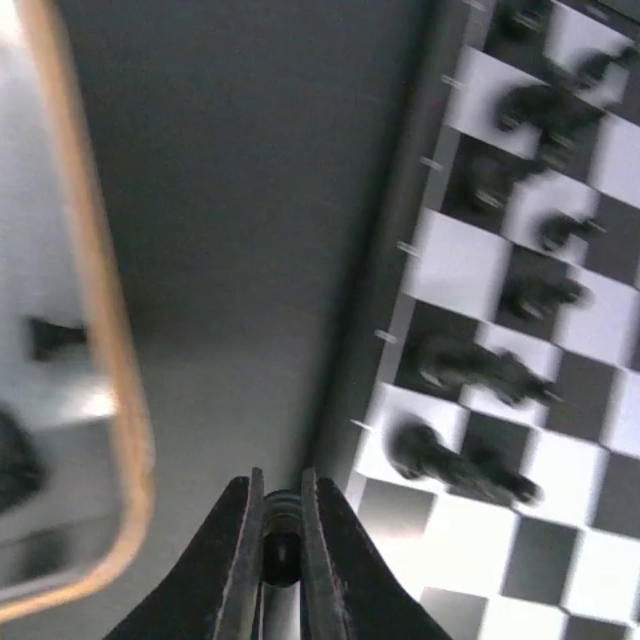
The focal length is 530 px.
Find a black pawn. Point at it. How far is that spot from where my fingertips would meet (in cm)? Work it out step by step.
Where the fingertips would meet: at (284, 504), depth: about 9.6 cm
Black pawn: at (48, 336), depth: about 16.7 cm
Forward = object depth - fingertip depth = 16.7 - 9.6 = 7.1 cm
Right of the fingertips: about -7.5 cm
Down from the fingertips: about -2.9 cm
Distance = sqrt(forward^2 + right^2 + down^2) = sqrt(7.1^2 + (-7.5)^2 + (-2.9)^2) = 10.7 cm
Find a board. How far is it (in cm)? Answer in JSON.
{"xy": [596, 563], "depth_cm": 19.7}
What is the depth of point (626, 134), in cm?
20.4
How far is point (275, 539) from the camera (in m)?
0.09
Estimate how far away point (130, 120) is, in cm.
17.6
